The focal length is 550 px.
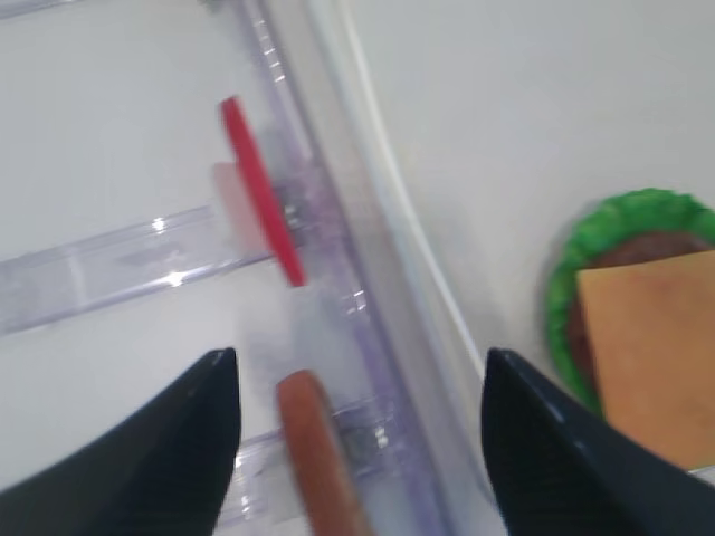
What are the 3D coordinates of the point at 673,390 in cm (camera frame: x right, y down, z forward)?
(13.2, 6.2, 23.1)

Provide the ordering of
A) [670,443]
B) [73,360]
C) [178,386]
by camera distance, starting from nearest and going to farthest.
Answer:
[178,386] < [670,443] < [73,360]

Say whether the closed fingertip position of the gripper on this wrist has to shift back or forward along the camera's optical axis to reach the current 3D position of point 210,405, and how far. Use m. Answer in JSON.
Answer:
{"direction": "back", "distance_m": 0.023}

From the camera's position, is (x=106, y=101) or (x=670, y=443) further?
(x=106, y=101)

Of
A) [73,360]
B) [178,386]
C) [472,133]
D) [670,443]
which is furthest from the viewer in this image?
[472,133]

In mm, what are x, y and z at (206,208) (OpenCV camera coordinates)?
(-75, -17, 268)

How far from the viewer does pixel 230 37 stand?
0.910 ft

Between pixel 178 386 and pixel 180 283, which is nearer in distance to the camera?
pixel 178 386

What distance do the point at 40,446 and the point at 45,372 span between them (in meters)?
0.03

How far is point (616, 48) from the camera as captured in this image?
294mm

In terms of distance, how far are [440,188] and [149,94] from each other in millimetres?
152

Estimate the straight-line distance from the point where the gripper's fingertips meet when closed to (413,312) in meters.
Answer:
0.15

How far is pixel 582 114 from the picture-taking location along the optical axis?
0.29 m

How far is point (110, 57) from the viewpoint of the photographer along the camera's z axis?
27.1 centimetres

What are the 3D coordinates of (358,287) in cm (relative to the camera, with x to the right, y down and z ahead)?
(0.0, 2.2, 27.1)

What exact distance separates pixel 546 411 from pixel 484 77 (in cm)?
23.2

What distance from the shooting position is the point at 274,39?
27.8cm

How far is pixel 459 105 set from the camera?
0.28 meters

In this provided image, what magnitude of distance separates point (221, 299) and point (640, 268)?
18.9 cm

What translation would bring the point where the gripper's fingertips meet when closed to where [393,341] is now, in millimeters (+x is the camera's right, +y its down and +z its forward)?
(16, 20, 149)

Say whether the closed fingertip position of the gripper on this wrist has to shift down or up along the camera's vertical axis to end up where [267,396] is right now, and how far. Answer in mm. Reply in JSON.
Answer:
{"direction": "down", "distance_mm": 46}

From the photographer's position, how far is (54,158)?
26.5 centimetres

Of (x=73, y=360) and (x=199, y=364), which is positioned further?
(x=73, y=360)

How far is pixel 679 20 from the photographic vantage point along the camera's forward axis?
298mm

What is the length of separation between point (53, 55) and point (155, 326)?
14.1 cm

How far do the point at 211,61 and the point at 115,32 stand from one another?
0.05 m

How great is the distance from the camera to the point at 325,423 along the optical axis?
0.601ft
